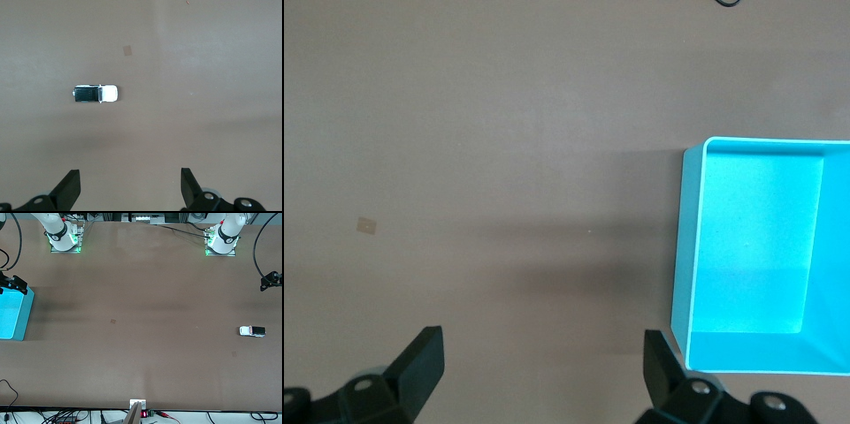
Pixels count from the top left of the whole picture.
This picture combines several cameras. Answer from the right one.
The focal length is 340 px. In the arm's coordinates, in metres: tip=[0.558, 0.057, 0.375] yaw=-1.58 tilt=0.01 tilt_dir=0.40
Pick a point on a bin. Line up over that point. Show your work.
Bin: pixel (686, 256)
Going straight down, the gripper lands at: (561, 226)
Error right in the image ≈ 0.179 m
Error up in the image ≈ -0.038 m
Image right, in the arm's axes = (cos(yaw), sin(yaw)) = (cos(-1.58), sin(-1.58)) = (-0.009, -1.000)
Image up, in the arm's axes = (-sin(yaw), cos(yaw)) = (1.000, -0.009)
Move = error right × image right + error up × image up = 0.179 × (-0.009, -1.000) + (-0.038) × (1.000, -0.009) = (-0.040, -0.179) m
New position = tip + move = (0.558, 0.057) + (-0.040, -0.179) = (0.518, -0.122) m
Distance to move = √((-0.040)² + (-0.179)²) = 0.183 m
Lined up already (within 0.02 m)? 0.183 ≥ 0.02, so no
